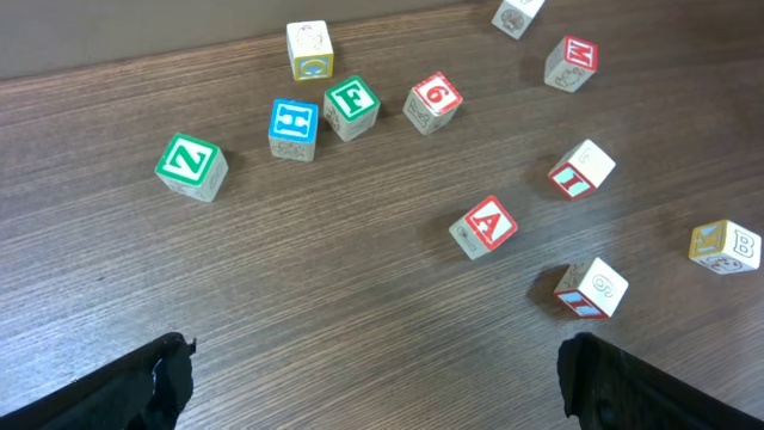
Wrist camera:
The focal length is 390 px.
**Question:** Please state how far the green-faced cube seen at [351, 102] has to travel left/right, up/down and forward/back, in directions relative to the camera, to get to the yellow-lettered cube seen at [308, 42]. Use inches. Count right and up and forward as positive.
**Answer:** [-1.3, 1.9, 0.4]

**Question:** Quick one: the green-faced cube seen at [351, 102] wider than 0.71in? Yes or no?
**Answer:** Yes

